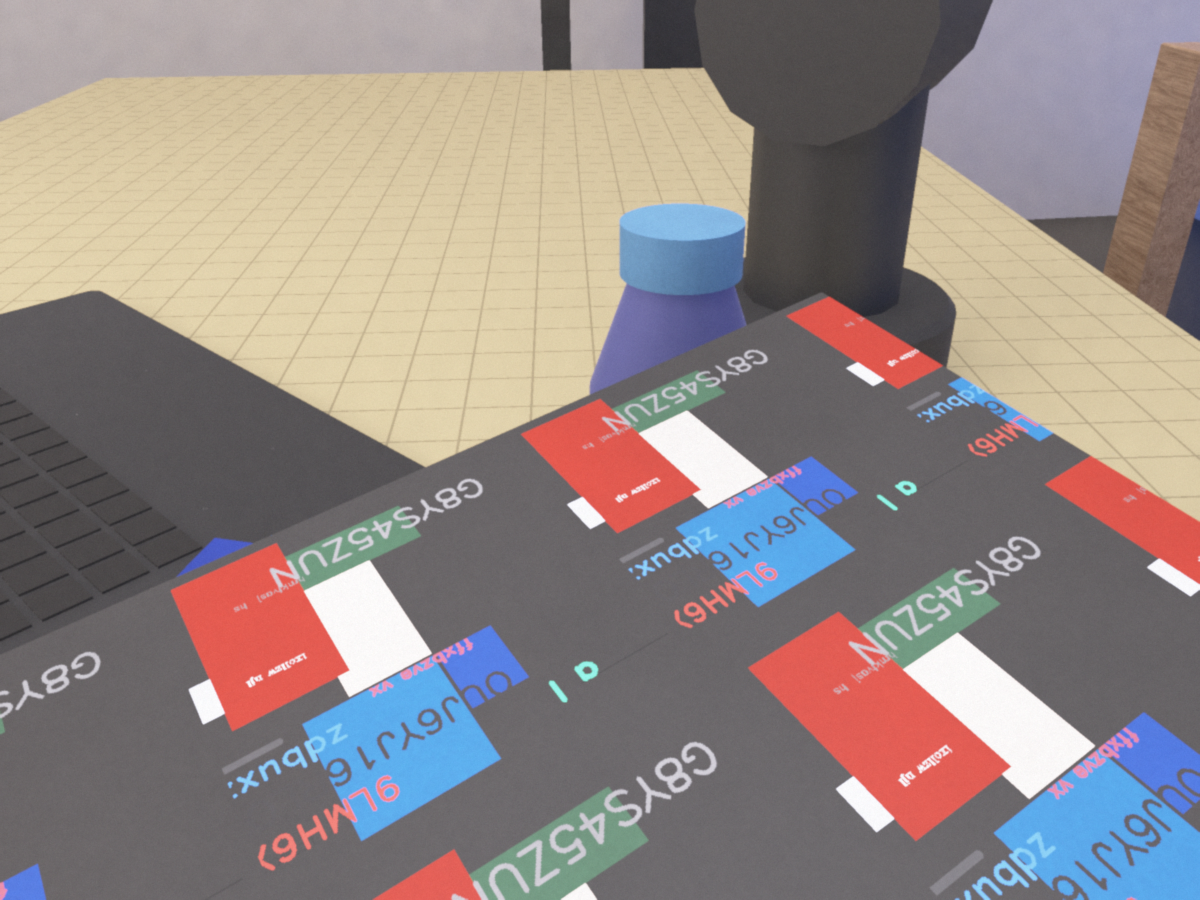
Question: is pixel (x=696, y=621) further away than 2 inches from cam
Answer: Yes

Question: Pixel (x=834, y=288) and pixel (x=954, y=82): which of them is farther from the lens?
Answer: Pixel (x=954, y=82)

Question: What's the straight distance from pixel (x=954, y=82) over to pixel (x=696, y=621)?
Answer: 138.9 inches

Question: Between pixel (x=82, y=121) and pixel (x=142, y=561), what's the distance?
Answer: 35.8 inches

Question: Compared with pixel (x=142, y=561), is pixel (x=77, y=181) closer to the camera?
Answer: No

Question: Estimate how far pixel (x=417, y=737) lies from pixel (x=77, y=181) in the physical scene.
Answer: 34.3 inches

